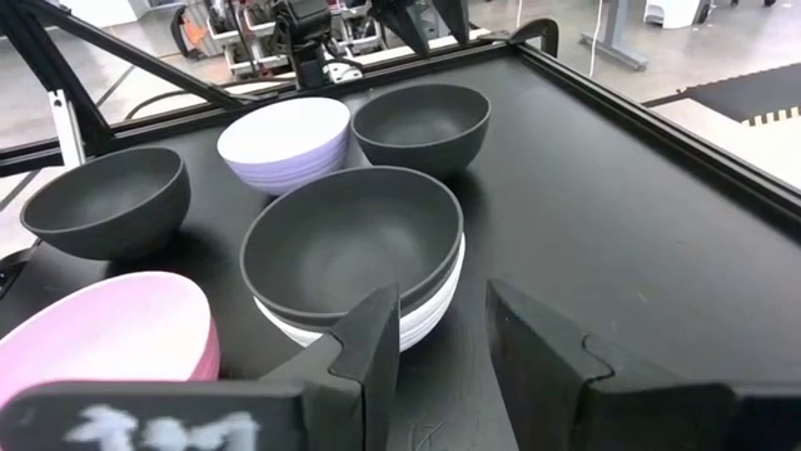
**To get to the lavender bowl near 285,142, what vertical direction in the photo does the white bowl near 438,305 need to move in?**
up

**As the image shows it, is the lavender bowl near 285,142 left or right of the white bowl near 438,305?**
left

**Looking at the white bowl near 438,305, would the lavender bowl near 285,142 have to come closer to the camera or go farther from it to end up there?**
closer

